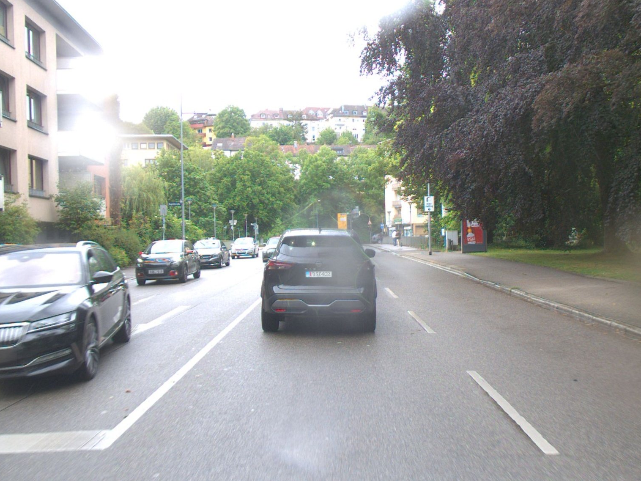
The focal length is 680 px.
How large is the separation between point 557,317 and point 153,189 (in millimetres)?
46306

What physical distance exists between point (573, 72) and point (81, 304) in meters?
14.1

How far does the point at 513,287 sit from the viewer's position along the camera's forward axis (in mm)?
18301

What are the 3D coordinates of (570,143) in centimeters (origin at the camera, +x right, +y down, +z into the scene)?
(931, -345, 2507)

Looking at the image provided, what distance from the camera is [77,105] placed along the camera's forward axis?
34968 millimetres

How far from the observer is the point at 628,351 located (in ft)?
30.0

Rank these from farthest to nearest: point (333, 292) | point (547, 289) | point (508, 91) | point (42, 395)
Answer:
1. point (508, 91)
2. point (547, 289)
3. point (333, 292)
4. point (42, 395)

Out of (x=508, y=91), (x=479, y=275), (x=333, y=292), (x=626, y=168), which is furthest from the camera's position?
(x=479, y=275)

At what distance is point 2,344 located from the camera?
7.08m

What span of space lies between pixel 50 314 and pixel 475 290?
44.0 ft

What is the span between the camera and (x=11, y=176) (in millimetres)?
27382

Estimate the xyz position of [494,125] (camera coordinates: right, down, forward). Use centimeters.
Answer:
(548, -343, 2128)

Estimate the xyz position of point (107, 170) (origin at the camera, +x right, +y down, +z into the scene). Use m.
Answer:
(-12.53, -3.92, 40.63)

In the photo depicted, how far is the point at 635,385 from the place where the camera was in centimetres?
707

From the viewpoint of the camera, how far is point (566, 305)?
46.3ft

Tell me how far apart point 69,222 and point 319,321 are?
23.9 metres

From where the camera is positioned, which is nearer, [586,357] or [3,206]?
[586,357]

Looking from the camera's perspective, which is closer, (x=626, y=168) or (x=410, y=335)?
(x=410, y=335)

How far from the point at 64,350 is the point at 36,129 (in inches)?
1000

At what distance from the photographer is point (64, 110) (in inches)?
1424

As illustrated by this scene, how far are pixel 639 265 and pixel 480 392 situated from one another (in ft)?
55.2

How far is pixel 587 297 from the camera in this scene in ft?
49.8

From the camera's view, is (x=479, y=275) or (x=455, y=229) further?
(x=455, y=229)
